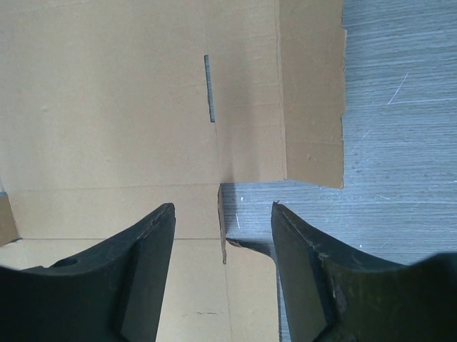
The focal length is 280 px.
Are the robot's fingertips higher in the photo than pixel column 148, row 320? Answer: yes
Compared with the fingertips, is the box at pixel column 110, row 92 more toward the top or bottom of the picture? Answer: top
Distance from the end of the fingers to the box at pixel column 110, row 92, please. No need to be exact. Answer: ~19 centimeters
